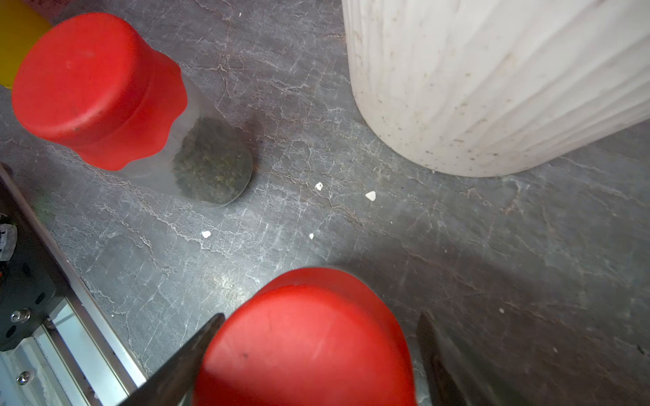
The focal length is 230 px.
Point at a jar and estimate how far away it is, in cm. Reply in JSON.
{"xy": [105, 97], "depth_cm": 9.8}
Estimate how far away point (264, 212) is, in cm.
21.5
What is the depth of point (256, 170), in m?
0.227
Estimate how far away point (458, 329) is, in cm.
17.2
